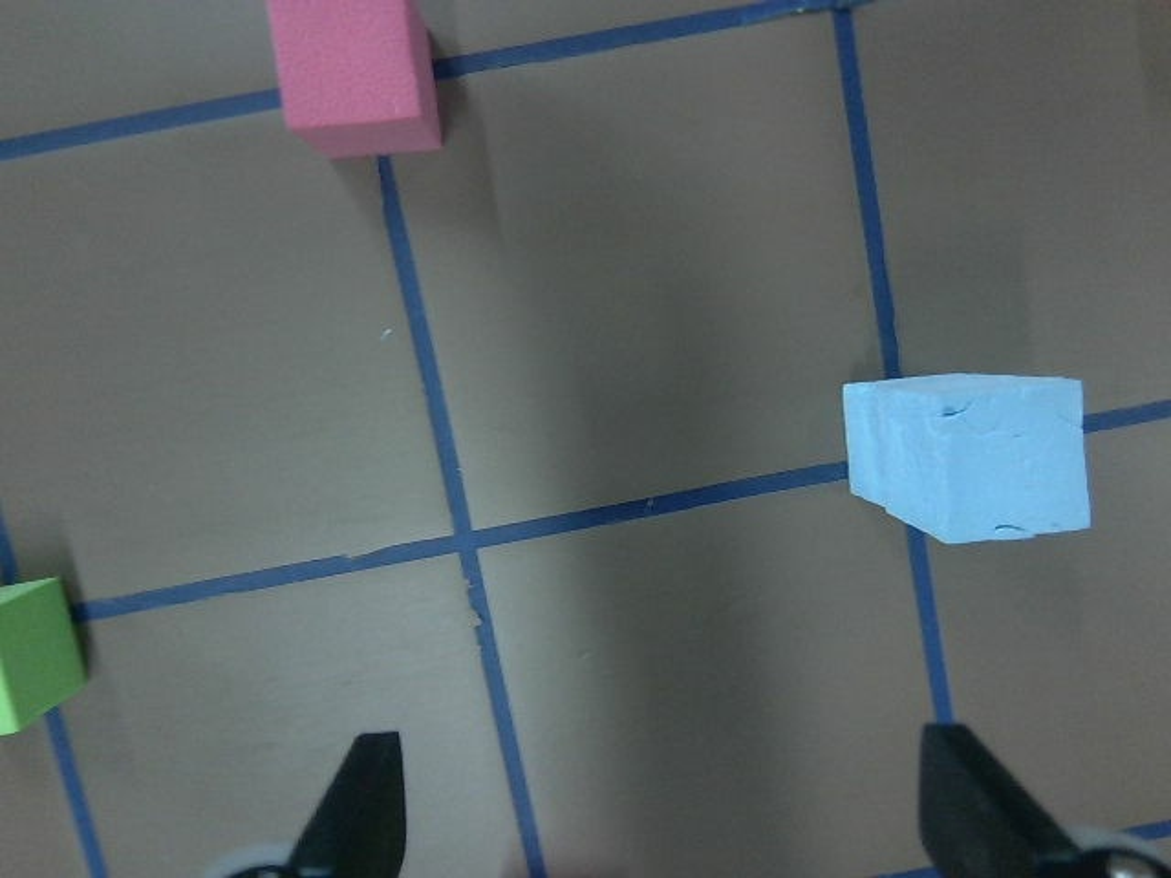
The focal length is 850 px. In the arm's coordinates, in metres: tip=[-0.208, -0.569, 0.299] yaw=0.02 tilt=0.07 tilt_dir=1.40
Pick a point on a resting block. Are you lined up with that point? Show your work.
Resting block: pixel (974, 458)
Spot straight below the gripper: (611, 525)
Error right in the image ≈ 0.142 m
Error up in the image ≈ 0.040 m
Image right, in the arm's axes = (cos(yaw), sin(yaw)) = (cos(0.02), sin(0.02)) = (1.000, 0.020)
Image up, in the arm's axes = (-sin(yaw), cos(yaw)) = (-0.020, 1.000)
Move = error right × image right + error up × image up = 0.142 × (1.000, 0.020) + 0.040 × (-0.020, 1.000) = (0.141, 0.043) m
New position = tip + move = (-0.208, -0.569) + (0.141, 0.043) = (-0.067, -0.526) m
Distance to move = √(0.141² + 0.043²) = 0.147 m
Lined up (within 0.02 m)? 0.147 ≥ 0.02, so no
